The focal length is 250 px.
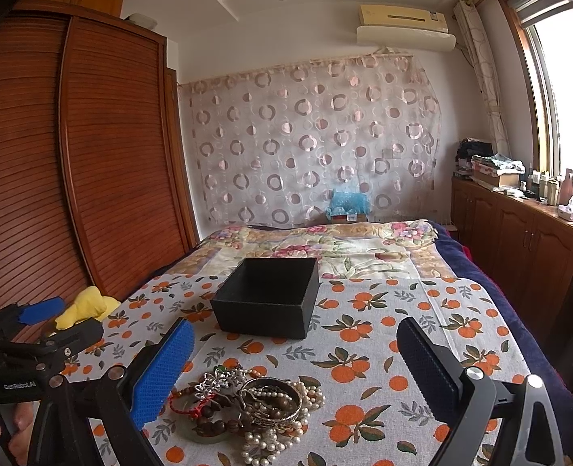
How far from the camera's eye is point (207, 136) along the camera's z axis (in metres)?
2.187

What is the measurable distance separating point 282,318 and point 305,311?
1.23 inches

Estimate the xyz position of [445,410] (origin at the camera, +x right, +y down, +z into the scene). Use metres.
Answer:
(0.050, 0.055, 0.051)

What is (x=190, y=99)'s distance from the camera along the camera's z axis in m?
2.086

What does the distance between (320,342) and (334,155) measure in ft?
6.516

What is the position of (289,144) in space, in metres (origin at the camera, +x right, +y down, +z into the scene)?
(0.024, -0.775, 2.088)

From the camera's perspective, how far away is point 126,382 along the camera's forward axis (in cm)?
5.9

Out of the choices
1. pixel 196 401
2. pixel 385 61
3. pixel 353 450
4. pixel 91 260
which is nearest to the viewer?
pixel 353 450

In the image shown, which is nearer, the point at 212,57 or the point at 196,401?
the point at 196,401

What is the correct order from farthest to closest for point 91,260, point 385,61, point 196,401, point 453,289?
point 385,61
point 91,260
point 453,289
point 196,401

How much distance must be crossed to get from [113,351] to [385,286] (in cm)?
46.2

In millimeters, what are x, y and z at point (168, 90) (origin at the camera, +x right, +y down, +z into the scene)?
(-726, -883, 1217)

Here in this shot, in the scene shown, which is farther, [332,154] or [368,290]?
[332,154]

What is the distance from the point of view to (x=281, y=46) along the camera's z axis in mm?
1815

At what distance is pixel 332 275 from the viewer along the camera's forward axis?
1005 millimetres

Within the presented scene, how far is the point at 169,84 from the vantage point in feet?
6.051

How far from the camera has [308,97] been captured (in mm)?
1921

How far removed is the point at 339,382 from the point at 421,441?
0.368ft

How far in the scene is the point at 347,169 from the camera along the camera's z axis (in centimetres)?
209.5

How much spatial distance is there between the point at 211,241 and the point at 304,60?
5.699ft

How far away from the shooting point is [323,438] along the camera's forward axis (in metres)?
0.166

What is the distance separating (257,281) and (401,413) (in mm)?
309
